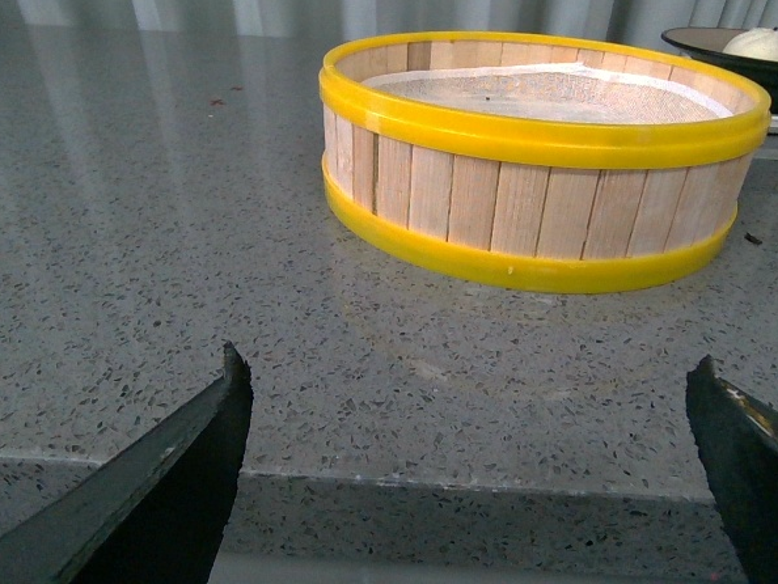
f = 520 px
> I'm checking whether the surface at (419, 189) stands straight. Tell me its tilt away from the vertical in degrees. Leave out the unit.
1
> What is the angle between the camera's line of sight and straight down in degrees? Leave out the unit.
56
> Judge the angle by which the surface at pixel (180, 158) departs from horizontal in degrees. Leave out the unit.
0
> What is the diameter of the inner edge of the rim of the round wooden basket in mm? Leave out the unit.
216
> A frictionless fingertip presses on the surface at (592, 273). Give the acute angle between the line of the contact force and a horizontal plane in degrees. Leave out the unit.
2
